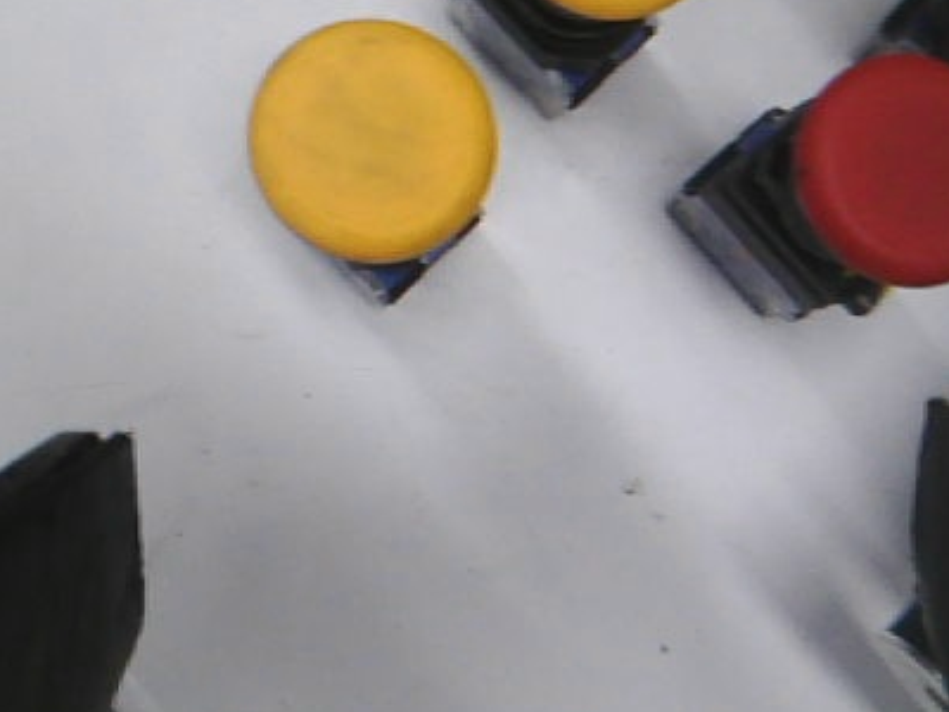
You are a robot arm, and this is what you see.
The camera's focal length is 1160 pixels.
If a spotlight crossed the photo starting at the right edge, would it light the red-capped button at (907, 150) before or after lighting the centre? before
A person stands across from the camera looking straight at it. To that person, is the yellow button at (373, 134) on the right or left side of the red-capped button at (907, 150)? right
